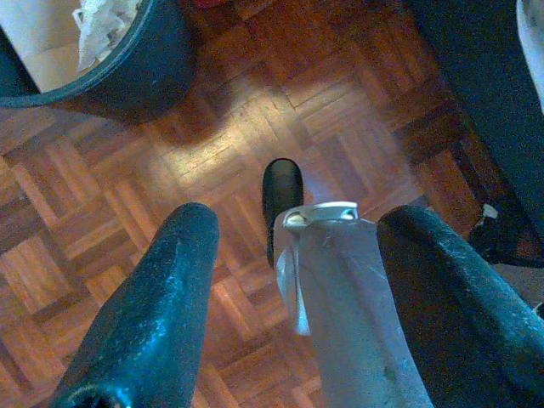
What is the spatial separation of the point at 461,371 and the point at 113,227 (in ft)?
2.158

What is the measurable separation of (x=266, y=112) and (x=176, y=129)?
0.164m

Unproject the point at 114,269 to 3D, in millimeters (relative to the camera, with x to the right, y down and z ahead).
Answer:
(-295, 125, 638)

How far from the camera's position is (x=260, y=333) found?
0.642 metres

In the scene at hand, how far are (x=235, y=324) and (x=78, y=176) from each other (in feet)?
1.304

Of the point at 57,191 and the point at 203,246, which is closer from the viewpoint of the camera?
the point at 203,246

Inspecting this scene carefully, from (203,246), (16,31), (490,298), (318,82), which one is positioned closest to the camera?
(490,298)

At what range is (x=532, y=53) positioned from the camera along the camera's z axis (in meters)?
0.376

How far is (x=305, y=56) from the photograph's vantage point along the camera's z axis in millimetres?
599

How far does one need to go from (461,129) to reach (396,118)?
0.388 ft

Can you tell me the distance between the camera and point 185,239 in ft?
0.254

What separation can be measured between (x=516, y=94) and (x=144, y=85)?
0.472 metres

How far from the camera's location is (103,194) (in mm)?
629

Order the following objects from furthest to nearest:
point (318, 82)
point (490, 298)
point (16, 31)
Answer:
point (318, 82)
point (16, 31)
point (490, 298)

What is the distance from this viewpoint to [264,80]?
604mm

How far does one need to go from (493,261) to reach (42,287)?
839 millimetres

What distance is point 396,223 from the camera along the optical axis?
9.5 centimetres

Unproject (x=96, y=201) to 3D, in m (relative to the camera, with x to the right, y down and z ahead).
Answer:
(-0.324, -0.001, 0.630)

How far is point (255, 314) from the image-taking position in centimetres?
64.0

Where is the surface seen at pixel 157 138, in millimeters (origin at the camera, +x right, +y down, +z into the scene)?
(-207, -115, 618)

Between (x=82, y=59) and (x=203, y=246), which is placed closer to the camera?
(x=203, y=246)

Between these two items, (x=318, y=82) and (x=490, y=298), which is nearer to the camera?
(x=490, y=298)

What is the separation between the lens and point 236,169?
24.36 inches
